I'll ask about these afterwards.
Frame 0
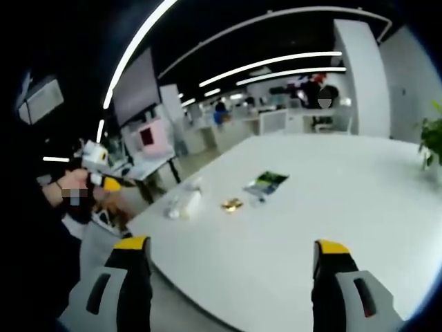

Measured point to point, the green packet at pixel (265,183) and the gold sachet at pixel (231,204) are 16 cm apart.
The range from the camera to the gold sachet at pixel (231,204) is 48 cm.
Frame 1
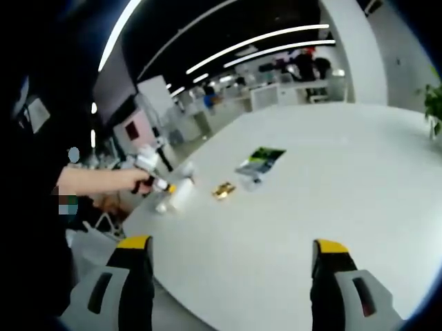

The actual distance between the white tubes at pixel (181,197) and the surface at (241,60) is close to 484 cm.
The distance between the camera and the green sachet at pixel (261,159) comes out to 48 cm.
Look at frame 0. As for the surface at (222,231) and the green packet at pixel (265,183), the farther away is the green packet at pixel (265,183).
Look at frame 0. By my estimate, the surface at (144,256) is 7 cm from the camera.
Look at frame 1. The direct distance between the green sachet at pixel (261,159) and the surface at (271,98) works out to 162 cm.
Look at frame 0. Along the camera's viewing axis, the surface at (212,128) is 314 cm out.
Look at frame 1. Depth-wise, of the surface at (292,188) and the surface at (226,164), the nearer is the surface at (292,188).
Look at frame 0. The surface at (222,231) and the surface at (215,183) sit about 30 cm from each other.
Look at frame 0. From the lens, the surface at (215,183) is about 65 cm away.
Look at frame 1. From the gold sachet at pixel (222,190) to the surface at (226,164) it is 15 cm.
